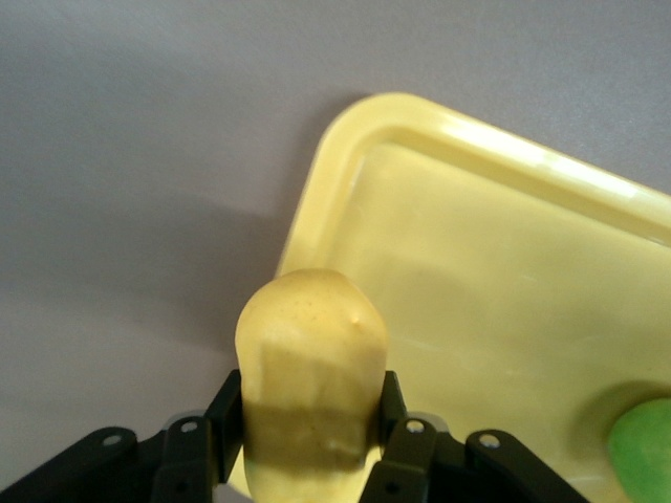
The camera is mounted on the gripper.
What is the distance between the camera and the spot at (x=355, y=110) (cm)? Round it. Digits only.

19

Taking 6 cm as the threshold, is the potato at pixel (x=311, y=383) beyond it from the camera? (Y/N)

Y.

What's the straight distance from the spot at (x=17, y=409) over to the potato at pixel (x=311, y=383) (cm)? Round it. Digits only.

26

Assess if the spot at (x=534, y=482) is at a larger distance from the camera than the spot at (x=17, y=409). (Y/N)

N.

